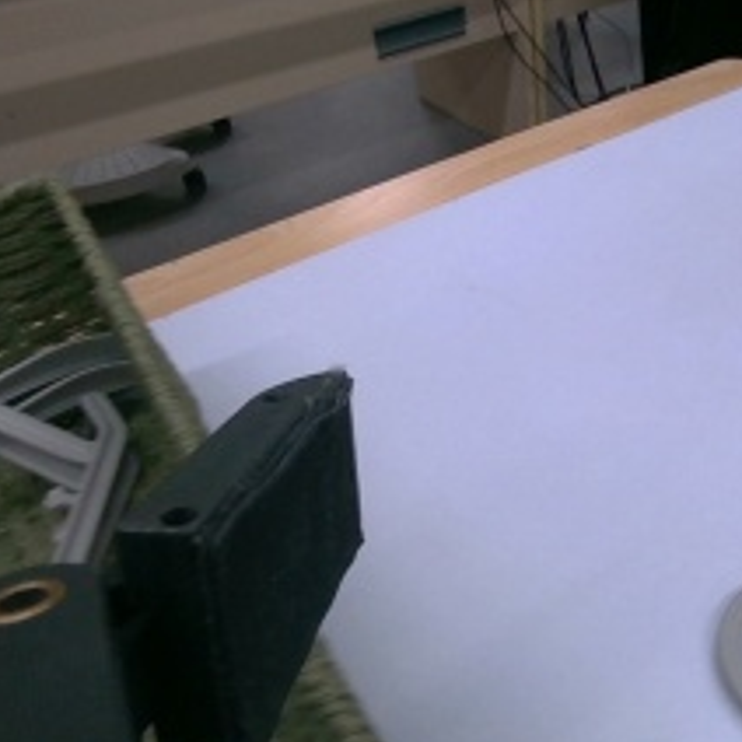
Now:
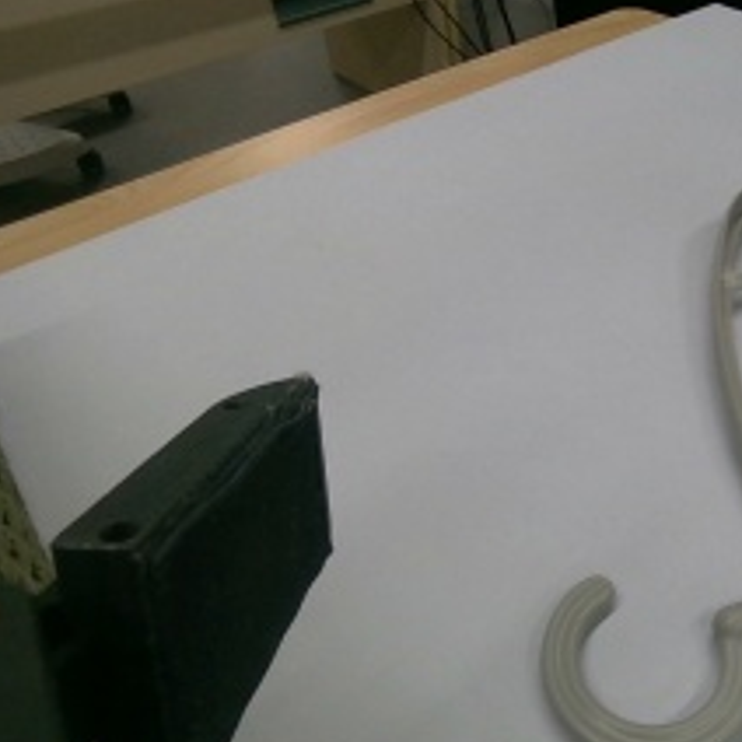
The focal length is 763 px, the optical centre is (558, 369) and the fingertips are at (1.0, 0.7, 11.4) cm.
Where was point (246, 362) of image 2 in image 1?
[427, 391]
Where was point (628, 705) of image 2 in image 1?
out of view
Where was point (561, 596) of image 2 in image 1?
[732, 596]
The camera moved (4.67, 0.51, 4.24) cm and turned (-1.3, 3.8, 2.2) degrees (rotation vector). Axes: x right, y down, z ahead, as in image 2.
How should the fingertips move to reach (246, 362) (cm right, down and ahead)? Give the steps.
In image 1: (427, 391)
Lens distortion: small
Corrected for the turn = (427, 391) rotated by (1.3, -3.8, -2.2) degrees = (375, 380)
Parallax in x = 375 − 246 = 129 px
Pixels from centre = 375 − 558 = -183 px
Depth = (focal length × move right − pixels from centre × move ahead) / parallax = (763 × 4.67 − (-183) × 4.24) / 129 = (3563.21 − (-775.92)) / 129 = 4339.13 / 129 = 33.6 cm
Right of the camera = (x − centre x) × depth / focal length = (246 − 558) × 33.6 / 763 = -13.7 cm
Down from the camera = (y − centre y) × depth / focal length = (362 − 369) × 33.6 / 763 = -0.3 cm
From the fingertips = (right, down, depth) − fingertips = (-13.7, -0.3, 33.6) − (1.0, 0.7, 11.4) = (-14.7, -1.0, 22.2) cm
Is that point where the fingertips would close? no
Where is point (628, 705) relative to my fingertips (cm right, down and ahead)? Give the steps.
In image 1: out of view, so can't triangulate
Depth ≈ 22.1 cm
Right of the camera = (x − centre x) × depth / focal length = (628 − 558) × 22.1 / 763 = 2.0 cm
Down from the camera = (y − centre y) × depth / focal length = (705 − 369) × 22.1 / 763 = 9.7 cm
From the fingertips = (right, down, depth) − fingertips = (2.0, 9.7, 22.1) − (1.0, 0.7, 11.4) = (1.0, 9.0, 10.7) cm
Is that point where the fingertips would close? no
